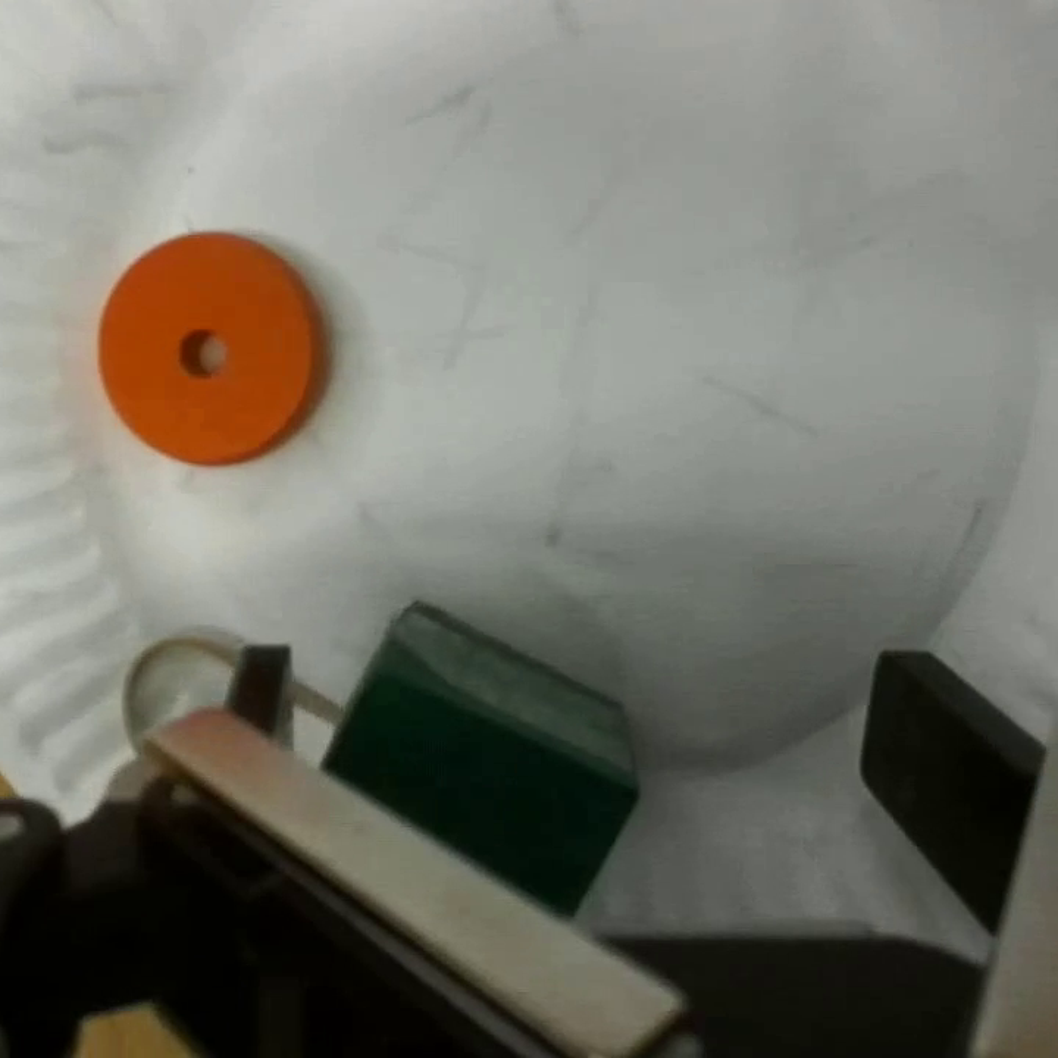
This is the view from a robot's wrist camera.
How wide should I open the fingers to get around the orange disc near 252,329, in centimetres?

about 4.0 cm

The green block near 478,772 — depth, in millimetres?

about 151 mm

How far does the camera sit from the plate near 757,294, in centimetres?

about 17.2 cm

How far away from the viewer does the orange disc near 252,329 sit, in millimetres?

about 180 mm

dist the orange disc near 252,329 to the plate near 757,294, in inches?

about 3.2 in

